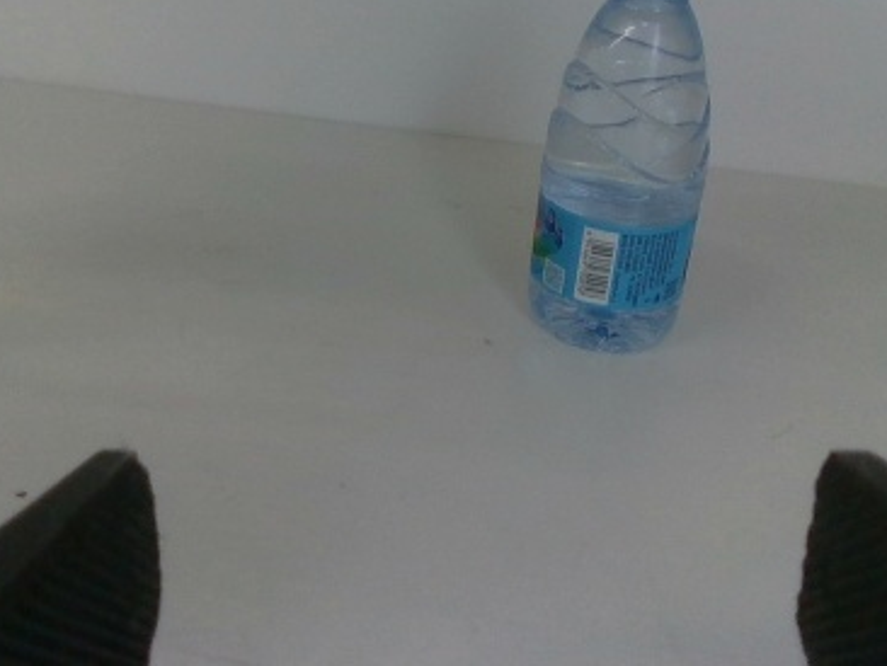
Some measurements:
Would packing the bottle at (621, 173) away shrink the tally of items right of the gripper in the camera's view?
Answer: yes
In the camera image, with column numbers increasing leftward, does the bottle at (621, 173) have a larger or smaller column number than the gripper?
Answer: smaller
